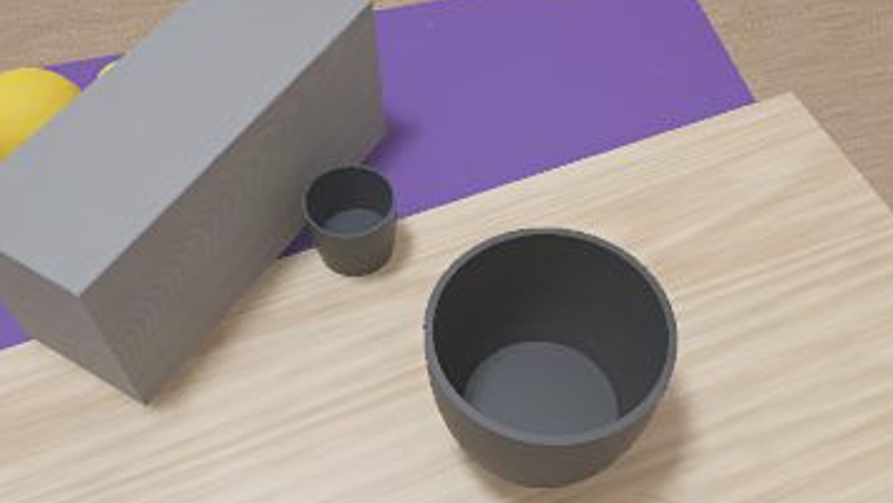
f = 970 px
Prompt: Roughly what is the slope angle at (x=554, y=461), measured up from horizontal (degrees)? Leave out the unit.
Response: 87

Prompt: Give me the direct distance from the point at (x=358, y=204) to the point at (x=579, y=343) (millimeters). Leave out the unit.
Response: 151

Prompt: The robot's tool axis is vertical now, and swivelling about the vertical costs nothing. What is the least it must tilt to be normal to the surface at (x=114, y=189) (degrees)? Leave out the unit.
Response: 0

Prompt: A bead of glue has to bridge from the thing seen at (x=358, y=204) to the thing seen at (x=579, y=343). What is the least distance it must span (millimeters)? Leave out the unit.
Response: 66

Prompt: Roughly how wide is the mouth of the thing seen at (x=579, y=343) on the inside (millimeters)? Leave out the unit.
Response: 104

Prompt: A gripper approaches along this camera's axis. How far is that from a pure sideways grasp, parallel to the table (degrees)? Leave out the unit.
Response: 54

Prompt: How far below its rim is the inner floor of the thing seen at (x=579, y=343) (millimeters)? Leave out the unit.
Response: 77

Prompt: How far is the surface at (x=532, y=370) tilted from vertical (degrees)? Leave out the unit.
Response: 90

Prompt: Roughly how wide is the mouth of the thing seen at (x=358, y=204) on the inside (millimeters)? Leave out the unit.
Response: 46

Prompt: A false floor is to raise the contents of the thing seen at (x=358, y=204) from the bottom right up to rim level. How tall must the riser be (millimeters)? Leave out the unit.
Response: 34

